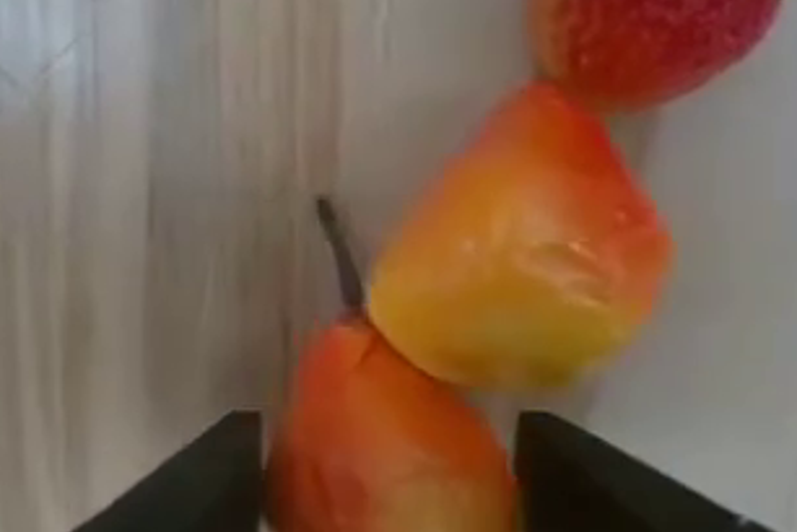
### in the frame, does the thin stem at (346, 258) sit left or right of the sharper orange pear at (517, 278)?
left

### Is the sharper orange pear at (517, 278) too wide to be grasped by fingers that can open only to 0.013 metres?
yes

